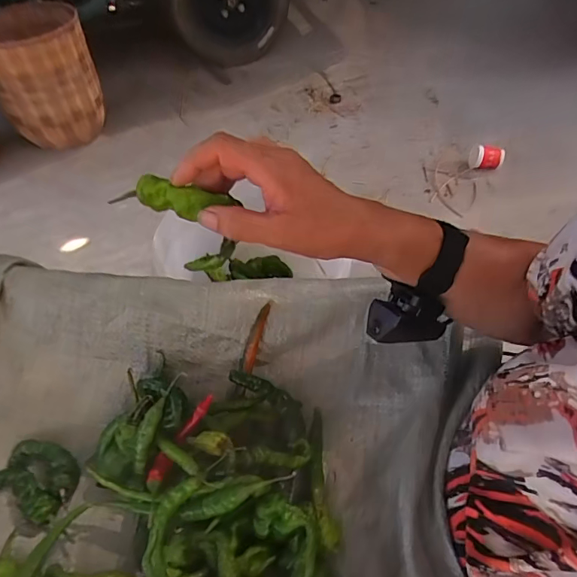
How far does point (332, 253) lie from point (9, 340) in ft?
1.01

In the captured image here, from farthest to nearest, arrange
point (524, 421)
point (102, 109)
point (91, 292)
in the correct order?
1. point (102, 109)
2. point (91, 292)
3. point (524, 421)

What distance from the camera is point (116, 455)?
14.63 inches

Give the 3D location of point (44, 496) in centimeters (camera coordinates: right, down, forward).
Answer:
(-20.7, 17.6, 36.9)

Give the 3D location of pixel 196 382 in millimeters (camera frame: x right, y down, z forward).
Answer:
(-93, 96, 449)

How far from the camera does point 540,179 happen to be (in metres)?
1.48

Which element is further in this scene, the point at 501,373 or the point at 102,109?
the point at 102,109

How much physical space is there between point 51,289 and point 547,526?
428mm

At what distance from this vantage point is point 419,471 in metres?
0.37

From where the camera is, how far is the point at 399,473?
0.37 metres

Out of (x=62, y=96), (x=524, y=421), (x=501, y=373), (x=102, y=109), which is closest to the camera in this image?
(x=524, y=421)

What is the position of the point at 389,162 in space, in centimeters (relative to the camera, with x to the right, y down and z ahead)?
(34.9, -43.3, 159.1)

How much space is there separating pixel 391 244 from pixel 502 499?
0.631 ft

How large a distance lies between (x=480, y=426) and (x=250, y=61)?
2.30 metres

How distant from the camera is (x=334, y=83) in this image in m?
2.10

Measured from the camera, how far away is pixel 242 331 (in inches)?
17.61

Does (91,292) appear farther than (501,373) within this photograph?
Yes

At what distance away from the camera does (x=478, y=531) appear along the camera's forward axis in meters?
0.30

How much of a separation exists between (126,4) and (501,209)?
1616 mm

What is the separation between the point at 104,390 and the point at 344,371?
0.24m

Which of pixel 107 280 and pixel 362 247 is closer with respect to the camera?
pixel 362 247

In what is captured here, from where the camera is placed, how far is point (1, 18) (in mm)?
1448

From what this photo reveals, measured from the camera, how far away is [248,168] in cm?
30.4
